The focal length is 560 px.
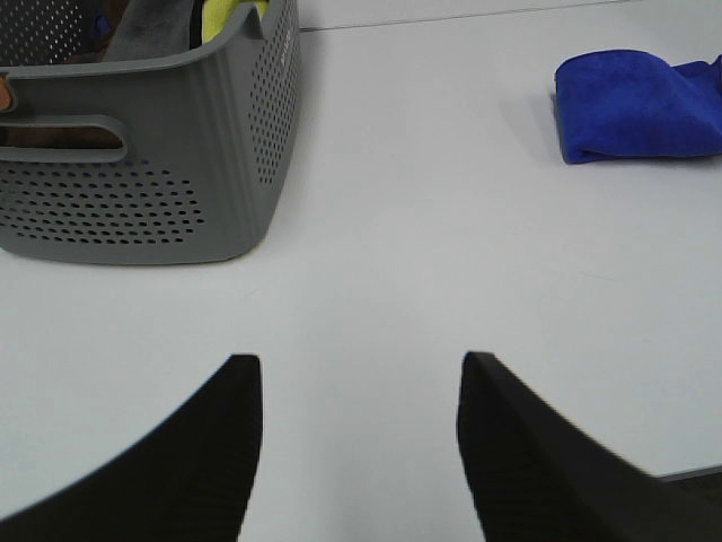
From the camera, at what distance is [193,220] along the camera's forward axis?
0.415 meters

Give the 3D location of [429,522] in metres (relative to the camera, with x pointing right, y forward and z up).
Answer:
(0.042, 0.332, -0.163)

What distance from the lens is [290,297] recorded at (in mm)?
439

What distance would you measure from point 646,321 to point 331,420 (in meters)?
0.245

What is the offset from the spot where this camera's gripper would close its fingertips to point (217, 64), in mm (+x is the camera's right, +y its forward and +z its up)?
(-84, 212, 139)

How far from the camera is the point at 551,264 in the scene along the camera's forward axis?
454mm

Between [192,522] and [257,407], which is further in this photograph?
[257,407]

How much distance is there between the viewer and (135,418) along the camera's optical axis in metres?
0.378

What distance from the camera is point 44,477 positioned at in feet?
1.163

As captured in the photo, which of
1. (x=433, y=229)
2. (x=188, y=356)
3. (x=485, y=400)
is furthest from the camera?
(x=433, y=229)

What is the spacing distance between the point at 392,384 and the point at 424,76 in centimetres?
37.6

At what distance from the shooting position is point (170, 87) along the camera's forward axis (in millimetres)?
324

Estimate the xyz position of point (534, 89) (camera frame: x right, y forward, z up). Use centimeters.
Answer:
(18.9, 60.5, 16.9)

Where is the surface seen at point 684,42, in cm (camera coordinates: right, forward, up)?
(38.0, 65.7, 23.8)

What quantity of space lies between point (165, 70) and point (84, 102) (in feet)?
0.183

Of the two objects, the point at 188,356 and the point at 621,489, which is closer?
the point at 621,489

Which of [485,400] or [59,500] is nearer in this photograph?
[59,500]

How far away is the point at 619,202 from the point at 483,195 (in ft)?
0.388

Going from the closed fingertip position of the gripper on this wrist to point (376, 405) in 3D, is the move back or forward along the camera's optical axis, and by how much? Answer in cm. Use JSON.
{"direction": "forward", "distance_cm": 25.9}

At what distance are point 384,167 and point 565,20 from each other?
13.68 inches

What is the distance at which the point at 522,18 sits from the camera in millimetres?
700

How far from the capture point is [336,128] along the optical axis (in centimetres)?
57.2

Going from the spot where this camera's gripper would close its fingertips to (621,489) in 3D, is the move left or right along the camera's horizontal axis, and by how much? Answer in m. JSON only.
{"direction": "right", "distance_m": 0.033}

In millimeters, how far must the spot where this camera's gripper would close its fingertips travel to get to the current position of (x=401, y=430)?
265

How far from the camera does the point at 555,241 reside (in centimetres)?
47.0

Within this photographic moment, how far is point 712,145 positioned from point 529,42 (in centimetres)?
25.4

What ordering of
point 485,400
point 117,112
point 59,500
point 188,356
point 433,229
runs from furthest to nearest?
point 433,229 → point 188,356 → point 117,112 → point 485,400 → point 59,500
